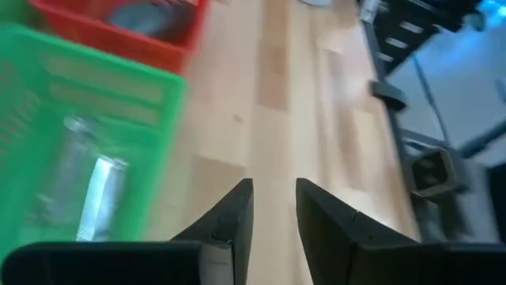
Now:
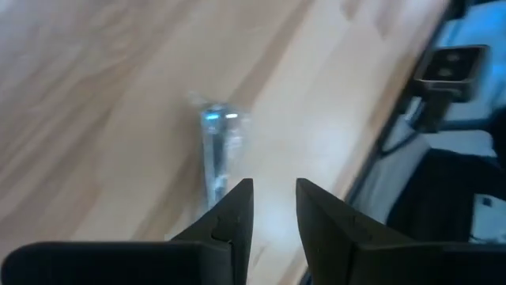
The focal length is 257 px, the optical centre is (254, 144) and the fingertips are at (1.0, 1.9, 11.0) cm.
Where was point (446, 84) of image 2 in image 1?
[438, 187]
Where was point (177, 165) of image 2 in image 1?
out of view
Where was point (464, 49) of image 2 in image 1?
[430, 155]
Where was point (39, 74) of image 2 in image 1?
out of view
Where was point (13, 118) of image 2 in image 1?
out of view
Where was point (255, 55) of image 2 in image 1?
out of view
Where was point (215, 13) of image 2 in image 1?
out of view
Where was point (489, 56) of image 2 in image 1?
[450, 156]
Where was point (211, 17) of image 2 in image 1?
out of view
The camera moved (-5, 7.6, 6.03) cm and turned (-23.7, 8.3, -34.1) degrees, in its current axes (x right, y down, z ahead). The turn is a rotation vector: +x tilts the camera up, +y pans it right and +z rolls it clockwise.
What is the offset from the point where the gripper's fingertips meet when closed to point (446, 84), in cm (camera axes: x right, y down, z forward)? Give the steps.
In image 1: (438, 187)
Lens distortion: small
Corrected for the turn = (438, 187) rotated by (23.7, -8.3, 34.1) degrees = (361, 161)
Parallax in x = 361 − 446 = -85 px
Pixels from centre = 361 − 254 = 107 px
Depth = (focal length × move right − pixels from centre × move ahead) / parallax = (257 × (-5) − 107 × 6.03) / (-85) = (-1285 − 645.21) / (-85) = -1930.21 / (-85) = 22.7 cm
Right of the camera ≈ 17.2 cm
Down from the camera ≈ -5.4 cm
Offset = (right, down, depth) − fingertips = (17.2, -5.4, 22.7) − (1.0, 1.9, 11.0) = (16.2, -7.3, 11.7) cm
Between the fingers? no
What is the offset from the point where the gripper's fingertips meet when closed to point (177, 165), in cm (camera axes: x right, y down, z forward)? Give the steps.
In image 1: out of view, so can't triangulate
Depth by eye ≈ 13.7 cm
Right of the camera = (x − centre x) × depth / focal length = (177 − 254) × 13.7 / 257 = -4.1 cm
Down from the camera = (y − centre y) × depth / focal length = (165 − 144) × 13.7 / 257 = 1.1 cm
Offset = (right, down, depth) − fingertips = (-4.1, 1.1, 13.7) − (1.0, 1.9, 11.0) = (-5.1, -0.8, 2.7) cm
Between the fingers? no
